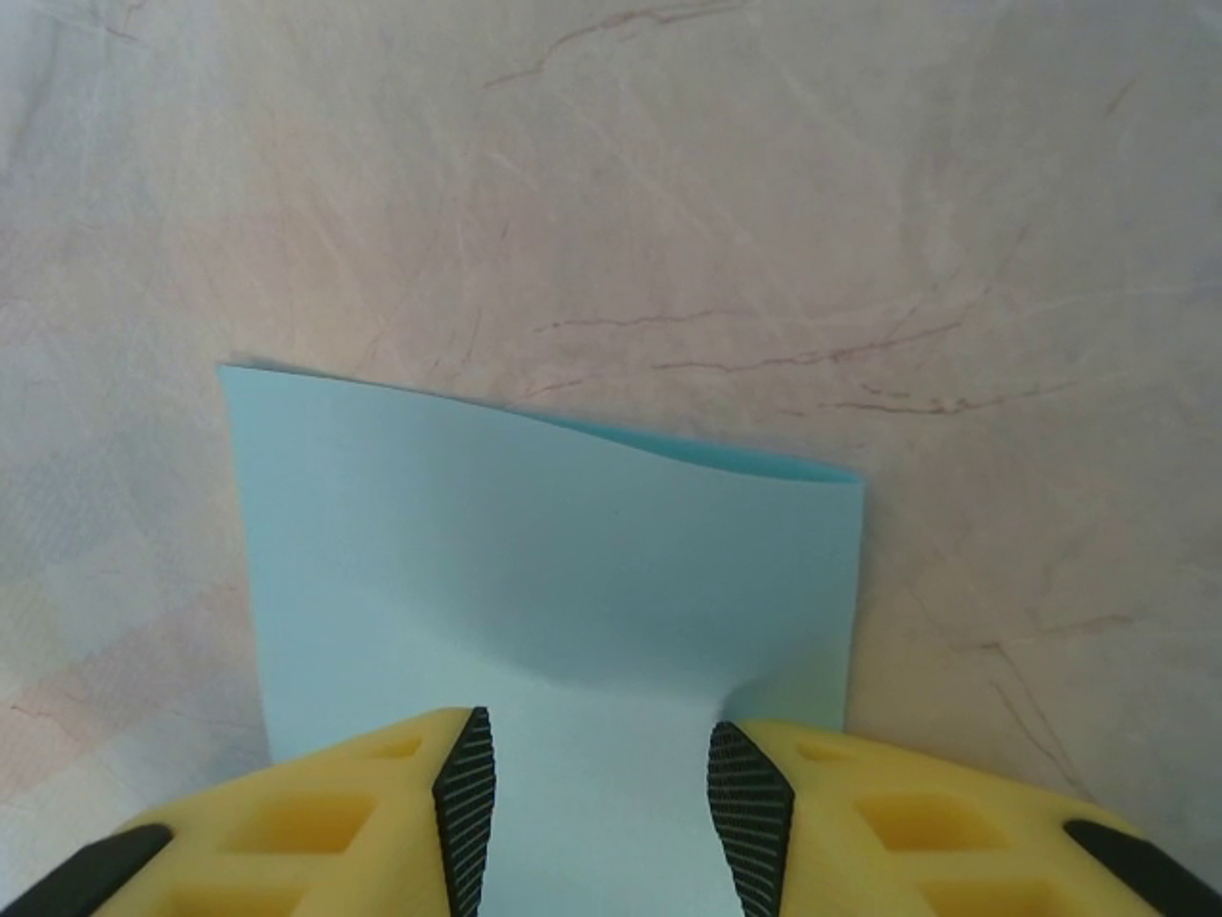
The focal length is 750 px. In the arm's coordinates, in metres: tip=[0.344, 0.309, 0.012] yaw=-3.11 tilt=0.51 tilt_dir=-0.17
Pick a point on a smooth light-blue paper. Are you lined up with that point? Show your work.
Smooth light-blue paper: pixel (596, 583)
Going straight down, the gripper lands at: (633, 719)
Error right in the picture ≈ -0.004 m
Error up in the picture ≈ 0.019 m
Picture right, in the arm's axes = (cos(yaw), sin(yaw)) = (cos(-3.11), sin(-3.11)) = (-1.000, -0.032)
Picture up, in the arm's axes = (-sin(yaw), cos(yaw)) = (0.032, -1.000)
Move = error right × picture right + error up × picture up = -0.004 × (-1.000, -0.032) + 0.019 × (0.032, -1.000) = (0.005, -0.019) m
Target = tip + move = (0.344, 0.309) + (0.005, -0.019) = (0.349, 0.290) m
Length of the move = √(0.005² + (-0.019)²) = 0.01965 m
Lined up (within 0.02 m)? 0.01965 < 0.02, so yes
